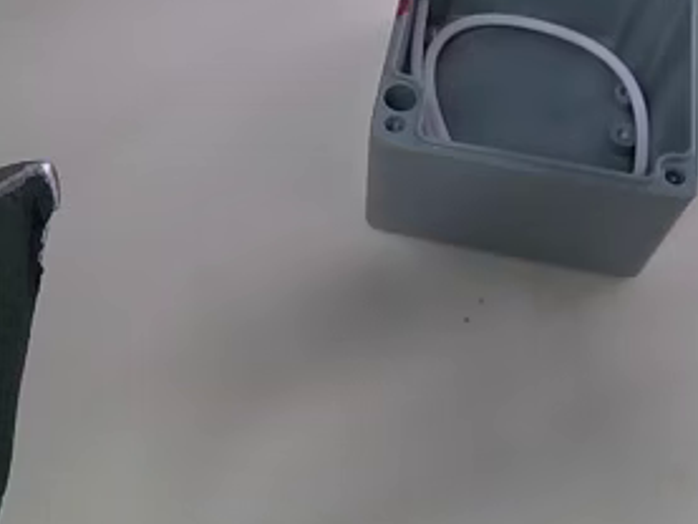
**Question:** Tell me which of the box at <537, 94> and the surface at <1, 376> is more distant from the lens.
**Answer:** The box at <537, 94>

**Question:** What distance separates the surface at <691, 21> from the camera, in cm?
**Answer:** 23.7 centimetres

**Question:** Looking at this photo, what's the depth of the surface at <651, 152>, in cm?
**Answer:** 24.3 centimetres

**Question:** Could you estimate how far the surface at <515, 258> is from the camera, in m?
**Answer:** 0.254 metres

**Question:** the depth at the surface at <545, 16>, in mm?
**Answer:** 266 millimetres

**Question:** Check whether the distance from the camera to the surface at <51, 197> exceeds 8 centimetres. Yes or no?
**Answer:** Yes

